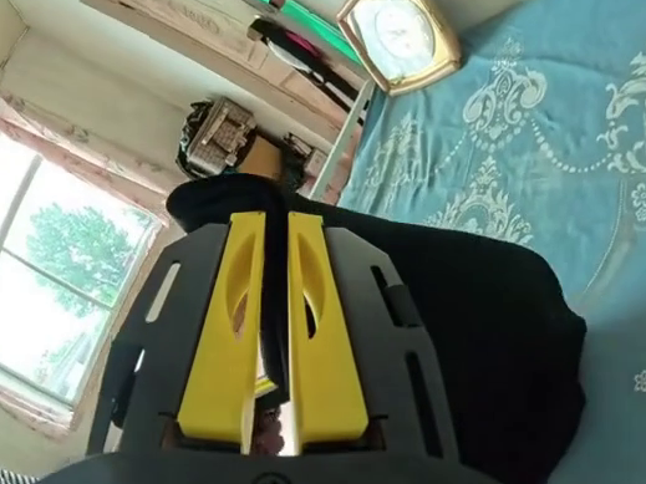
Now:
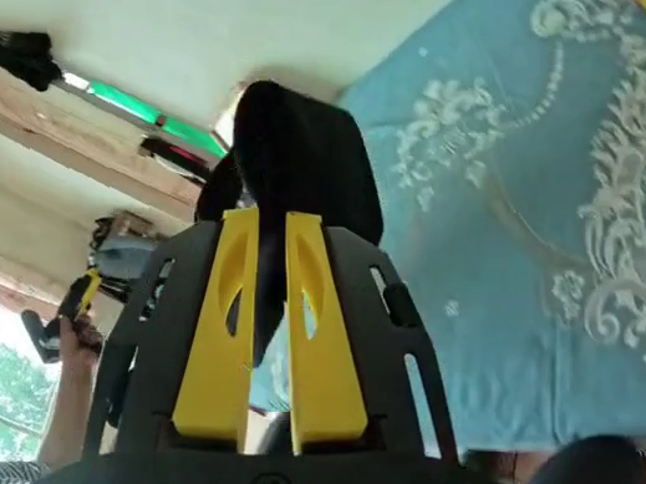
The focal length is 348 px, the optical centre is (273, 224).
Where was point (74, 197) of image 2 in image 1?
[171, 77]
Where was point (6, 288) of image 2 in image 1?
[94, 164]
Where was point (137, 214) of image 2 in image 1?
[238, 103]
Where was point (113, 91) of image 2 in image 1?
out of view
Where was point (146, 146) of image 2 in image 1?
[257, 28]
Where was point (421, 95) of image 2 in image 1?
[643, 45]
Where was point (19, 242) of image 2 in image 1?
[110, 118]
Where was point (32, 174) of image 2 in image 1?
[128, 51]
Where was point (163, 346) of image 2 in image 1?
on the gripper
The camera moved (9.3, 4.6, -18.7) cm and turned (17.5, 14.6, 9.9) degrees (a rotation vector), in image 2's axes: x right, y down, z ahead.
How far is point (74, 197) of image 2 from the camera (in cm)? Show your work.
Match in image 1: (171, 77)
Lens distortion: too large to triangulate
Estimated depth: about 247.5 cm
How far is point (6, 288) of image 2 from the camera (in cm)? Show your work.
Match in image 1: (94, 164)
Lens distortion: too large to triangulate
Estimated depth: about 248.0 cm
